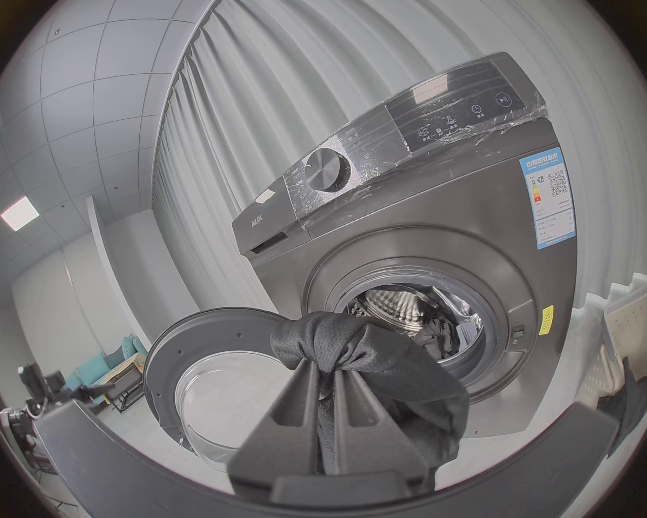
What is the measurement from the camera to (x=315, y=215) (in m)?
0.28

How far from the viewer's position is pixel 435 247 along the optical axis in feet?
0.73

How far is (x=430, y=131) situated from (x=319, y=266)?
0.27 meters

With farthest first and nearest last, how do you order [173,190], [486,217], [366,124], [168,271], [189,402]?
[168,271]
[173,190]
[189,402]
[366,124]
[486,217]

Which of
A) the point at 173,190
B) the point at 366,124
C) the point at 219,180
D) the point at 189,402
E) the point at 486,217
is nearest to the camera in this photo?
the point at 486,217

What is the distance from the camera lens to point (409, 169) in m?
0.19

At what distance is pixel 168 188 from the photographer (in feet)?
6.76

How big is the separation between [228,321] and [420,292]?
1.778ft

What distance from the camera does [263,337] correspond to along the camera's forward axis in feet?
1.13

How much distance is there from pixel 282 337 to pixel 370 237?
8.13 inches

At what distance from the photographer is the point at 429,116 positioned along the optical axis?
0.15 meters

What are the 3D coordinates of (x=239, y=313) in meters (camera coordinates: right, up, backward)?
(-0.168, -0.109, -0.338)

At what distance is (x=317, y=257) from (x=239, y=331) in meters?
0.21

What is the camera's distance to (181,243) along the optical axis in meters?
2.41

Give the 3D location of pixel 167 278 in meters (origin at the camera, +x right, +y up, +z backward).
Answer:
(-3.234, -0.401, -3.064)

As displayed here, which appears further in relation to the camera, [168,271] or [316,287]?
[168,271]

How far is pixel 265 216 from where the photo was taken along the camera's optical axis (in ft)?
1.12

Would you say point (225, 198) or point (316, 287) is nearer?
point (316, 287)

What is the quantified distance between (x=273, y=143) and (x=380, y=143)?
2.971ft

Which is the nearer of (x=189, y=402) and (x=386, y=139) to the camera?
(x=386, y=139)

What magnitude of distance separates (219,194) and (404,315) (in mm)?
1482

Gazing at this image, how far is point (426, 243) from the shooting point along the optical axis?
0.23m

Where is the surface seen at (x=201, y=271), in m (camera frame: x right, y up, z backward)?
(-1.707, -0.168, -2.263)
